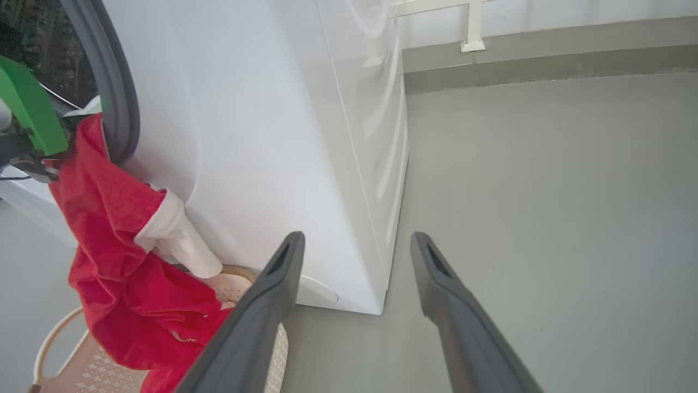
Query: quick q: the spot at (261, 135) under 300mm from the cam?
Result: Yes
Query: Verify: the spot at (300, 73) has smaller depth from the camera than the spot at (415, 55).
Result: Yes
Query: closest to cam between the spot at (101, 218) and the spot at (610, 113)?
Result: The spot at (101, 218)
Query: Which object has the greater depth, the spot at (402, 218) or the spot at (389, 378)?
Result: The spot at (402, 218)
